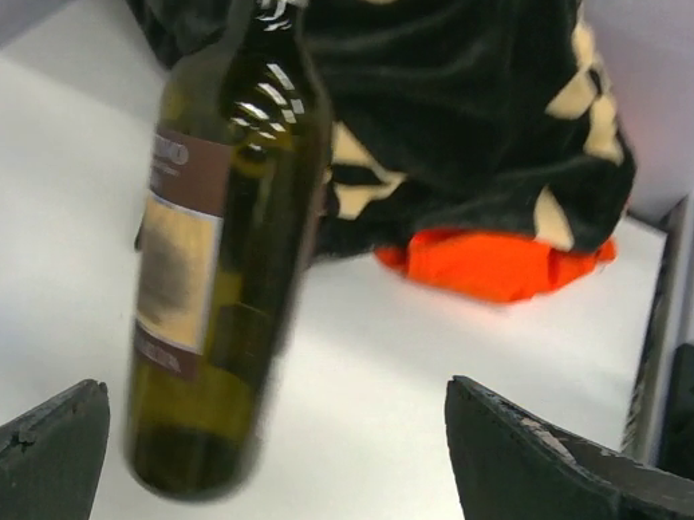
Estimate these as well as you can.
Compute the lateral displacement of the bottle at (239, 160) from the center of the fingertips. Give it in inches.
left 0.5 inches

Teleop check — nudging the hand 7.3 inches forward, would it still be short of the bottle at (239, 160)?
no

